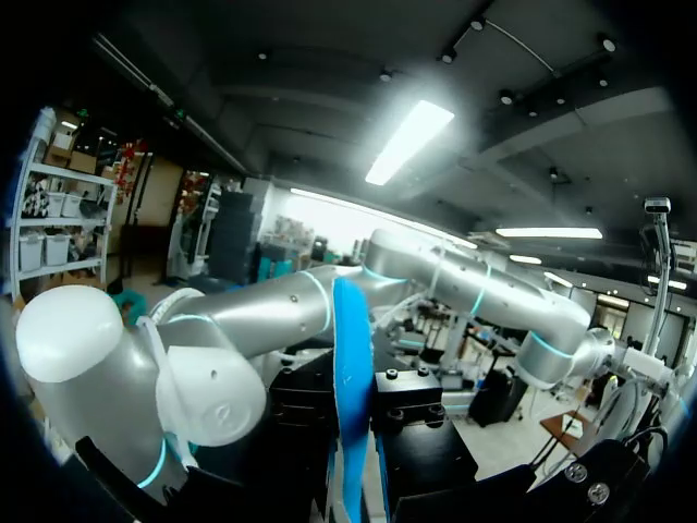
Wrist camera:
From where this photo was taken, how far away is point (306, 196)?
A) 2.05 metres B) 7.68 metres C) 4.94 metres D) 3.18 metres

C

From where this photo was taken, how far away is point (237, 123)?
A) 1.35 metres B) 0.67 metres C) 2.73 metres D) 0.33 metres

C

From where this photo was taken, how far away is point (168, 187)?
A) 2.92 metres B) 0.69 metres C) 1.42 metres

A

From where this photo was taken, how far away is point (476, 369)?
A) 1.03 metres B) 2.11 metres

B

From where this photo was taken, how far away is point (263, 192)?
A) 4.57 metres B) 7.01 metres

A

